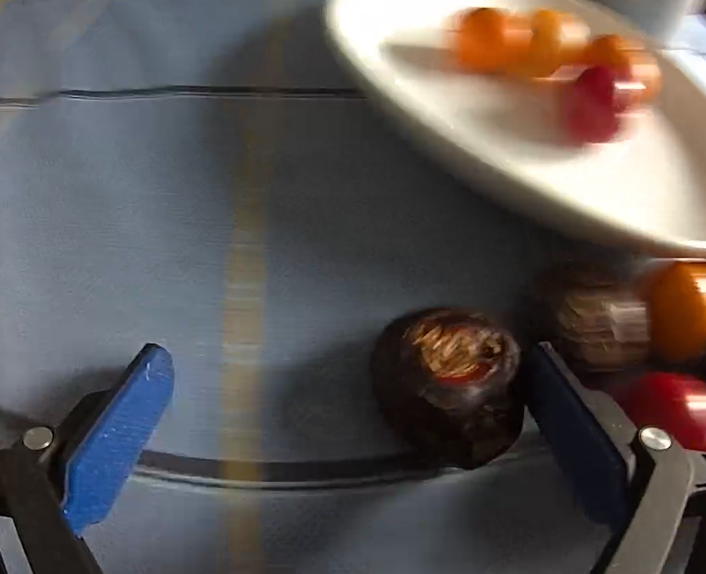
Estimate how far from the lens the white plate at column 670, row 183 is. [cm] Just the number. 17.6
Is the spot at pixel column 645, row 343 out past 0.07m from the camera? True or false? true
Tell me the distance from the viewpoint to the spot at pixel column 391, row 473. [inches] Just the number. 4.4
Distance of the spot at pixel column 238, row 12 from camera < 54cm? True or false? true
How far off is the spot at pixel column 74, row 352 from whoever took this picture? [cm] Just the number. 11.6
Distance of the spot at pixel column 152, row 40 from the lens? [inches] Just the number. 8.2
